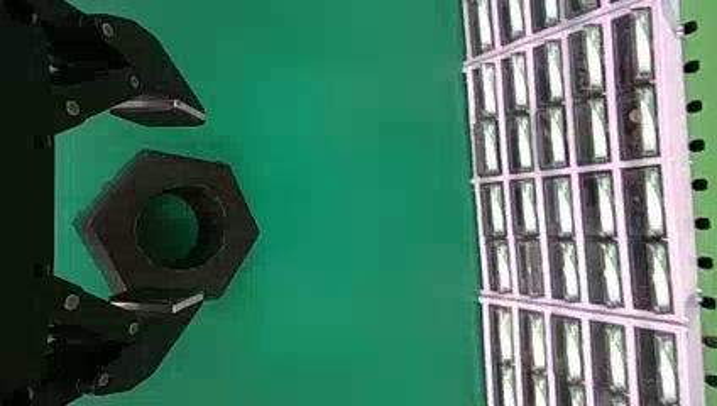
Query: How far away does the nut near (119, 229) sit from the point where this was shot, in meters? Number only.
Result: 0.188
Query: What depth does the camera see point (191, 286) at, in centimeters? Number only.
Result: 21.4
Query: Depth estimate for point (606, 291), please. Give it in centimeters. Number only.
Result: 40.4
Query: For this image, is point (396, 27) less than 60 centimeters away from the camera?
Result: yes
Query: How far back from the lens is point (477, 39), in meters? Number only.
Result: 0.506
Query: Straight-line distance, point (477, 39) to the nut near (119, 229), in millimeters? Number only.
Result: 494
